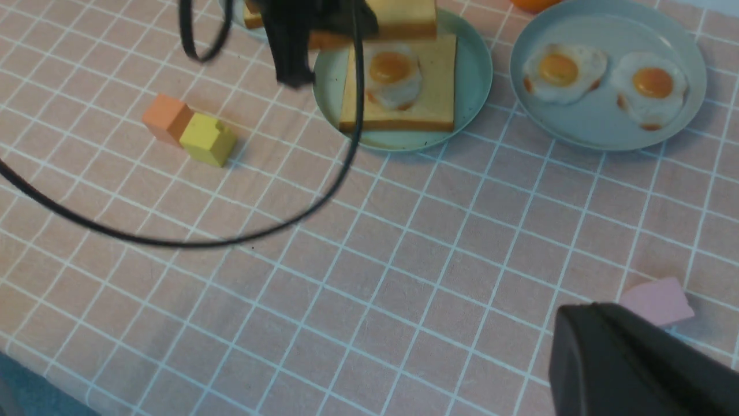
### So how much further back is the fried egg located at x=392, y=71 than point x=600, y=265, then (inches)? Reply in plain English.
Around 2.8 inches deeper.

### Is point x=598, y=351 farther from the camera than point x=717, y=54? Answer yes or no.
no

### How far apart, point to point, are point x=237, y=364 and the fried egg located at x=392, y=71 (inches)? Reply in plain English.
It comes to 12.5 inches.

